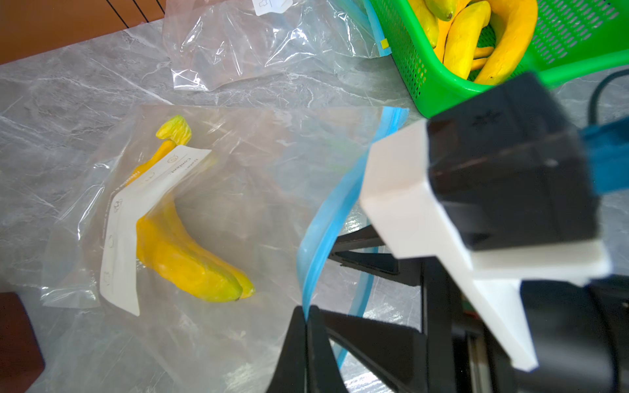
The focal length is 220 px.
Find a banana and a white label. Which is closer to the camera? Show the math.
Banana: at (472, 18), depth ≈ 28.0 cm
White label: at (141, 195), depth ≈ 22.7 cm
Comparison: 22.7 < 28.0
Closer: white label
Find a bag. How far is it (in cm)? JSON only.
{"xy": [265, 199], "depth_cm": 28.9}
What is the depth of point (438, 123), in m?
0.065
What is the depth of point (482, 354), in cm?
9.0
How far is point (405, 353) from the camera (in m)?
0.100
